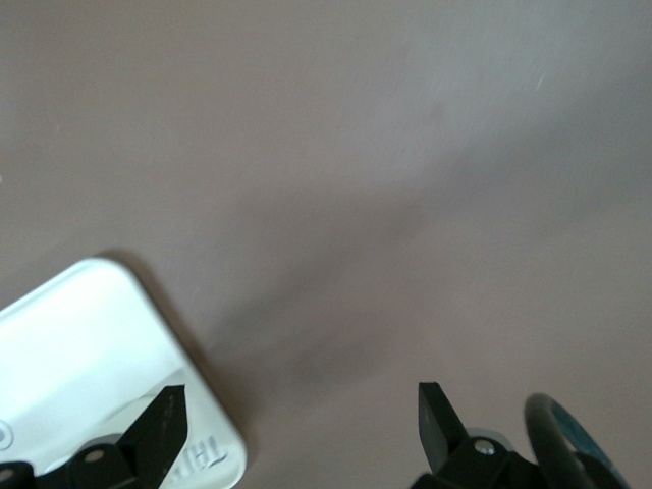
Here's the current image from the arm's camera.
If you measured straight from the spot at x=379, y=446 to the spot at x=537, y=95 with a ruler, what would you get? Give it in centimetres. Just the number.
28.4
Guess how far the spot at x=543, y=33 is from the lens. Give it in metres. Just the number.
0.249
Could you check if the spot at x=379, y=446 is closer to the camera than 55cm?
yes
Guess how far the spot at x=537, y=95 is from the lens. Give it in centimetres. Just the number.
25.6
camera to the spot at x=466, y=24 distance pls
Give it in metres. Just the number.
0.253
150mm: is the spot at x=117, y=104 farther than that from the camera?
yes
